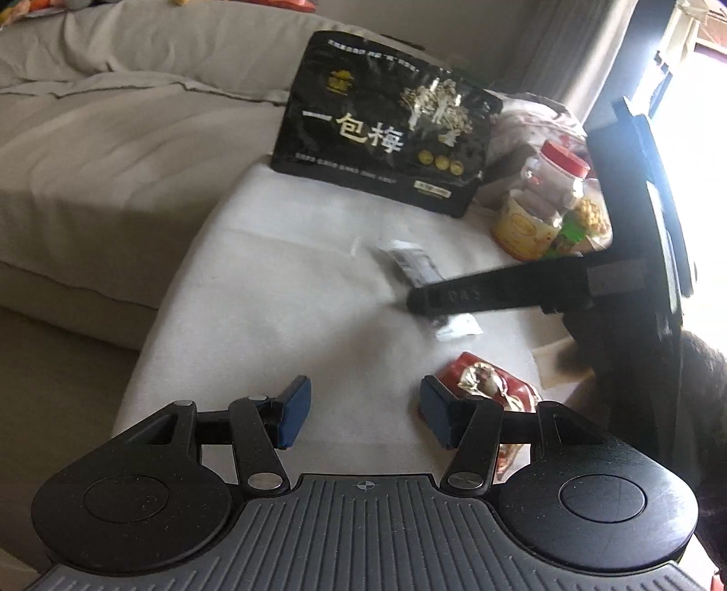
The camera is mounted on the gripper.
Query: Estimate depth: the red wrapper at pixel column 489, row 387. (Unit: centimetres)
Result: 20.1 centimetres.
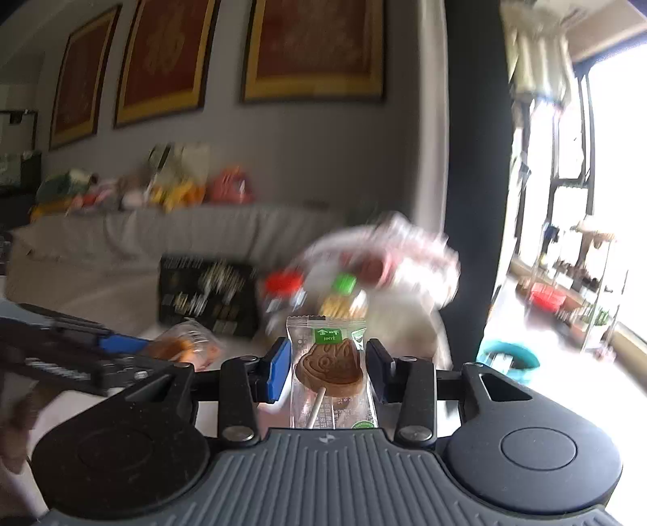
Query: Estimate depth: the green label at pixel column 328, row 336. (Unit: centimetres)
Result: 15.3 centimetres.
